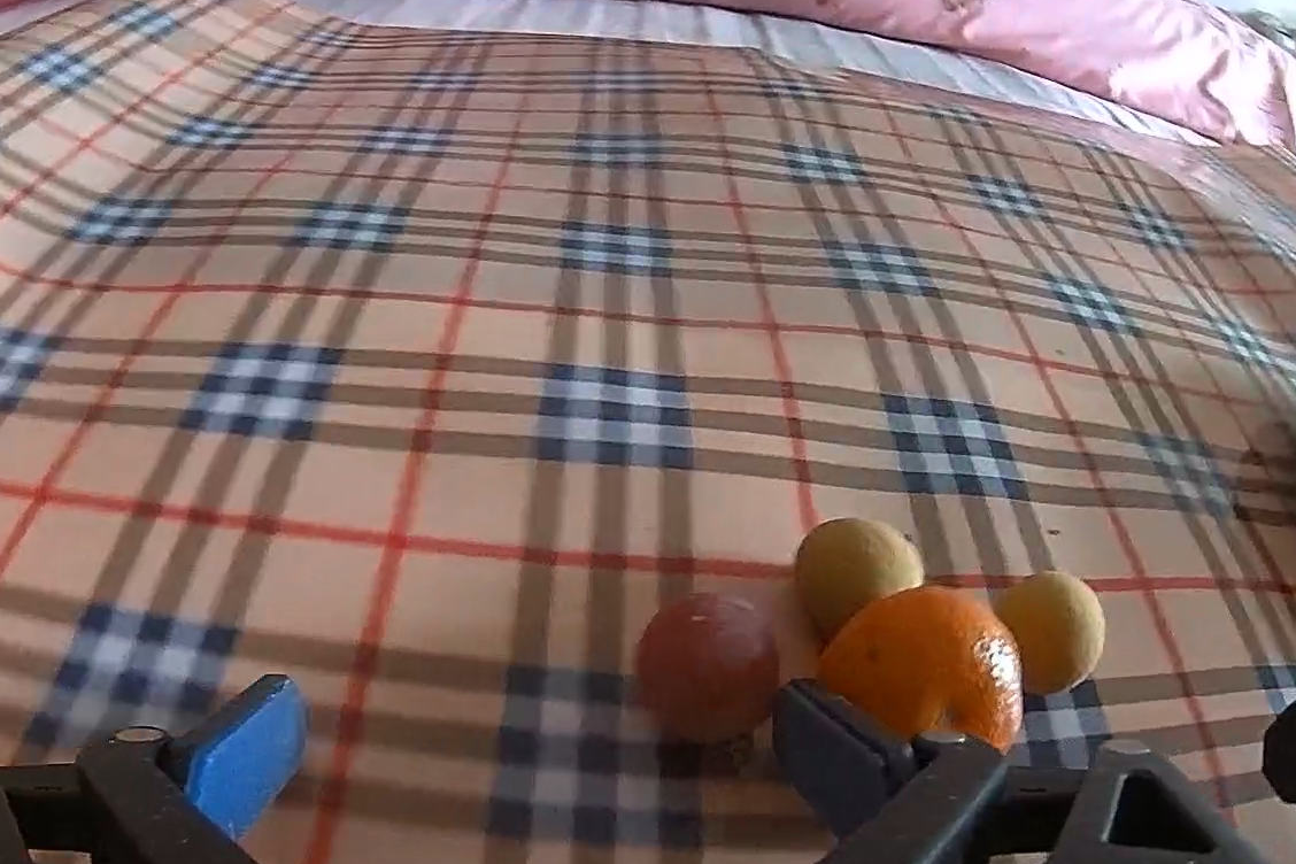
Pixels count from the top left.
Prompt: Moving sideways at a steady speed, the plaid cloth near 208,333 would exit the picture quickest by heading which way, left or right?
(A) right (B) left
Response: B

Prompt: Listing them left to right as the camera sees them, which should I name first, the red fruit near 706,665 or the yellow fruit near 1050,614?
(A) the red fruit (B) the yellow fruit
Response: A

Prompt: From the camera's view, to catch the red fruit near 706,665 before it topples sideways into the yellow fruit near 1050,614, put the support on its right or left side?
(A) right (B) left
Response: A

